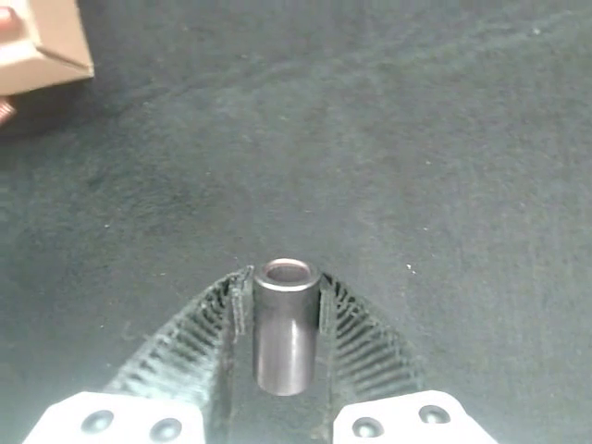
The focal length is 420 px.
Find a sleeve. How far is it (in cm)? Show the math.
Location: (286, 328)
Edges: (283, 395), (289, 259)
Apparent size = √((289 - 283)² + (395 - 259)²) = 136 px
Real size ≈ 4.1 cm
Distance = focal length · real size / apparent size = 420 · 4.1 / 136 = 12.7 cm
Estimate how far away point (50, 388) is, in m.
0.221
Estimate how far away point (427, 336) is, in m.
0.210
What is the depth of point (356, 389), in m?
0.086
